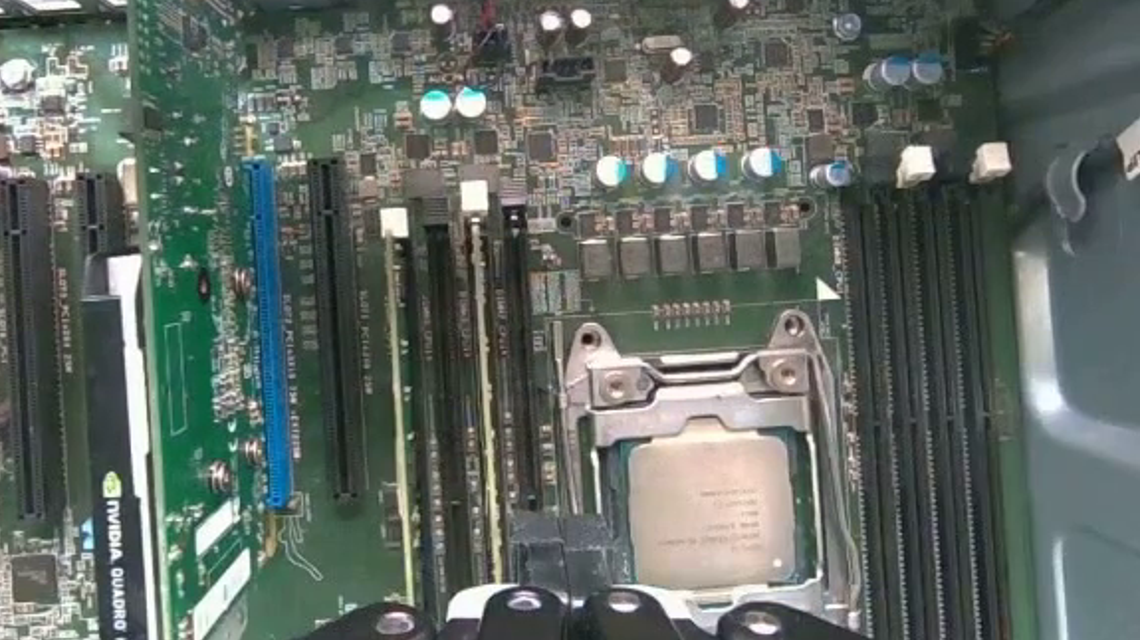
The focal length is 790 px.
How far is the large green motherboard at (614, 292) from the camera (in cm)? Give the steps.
Real span ≈ 26.2 cm
Opposite edges: (55, 310), (1008, 281)
Span in the image = √((1008 - 55)² + (310 - 281)²) = 953 px
Distance = focal length · real span / span in the image = 790 · 26.2 / 953 = 21.7 cm
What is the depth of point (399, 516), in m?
0.212
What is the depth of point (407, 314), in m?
0.209
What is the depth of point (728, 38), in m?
0.217
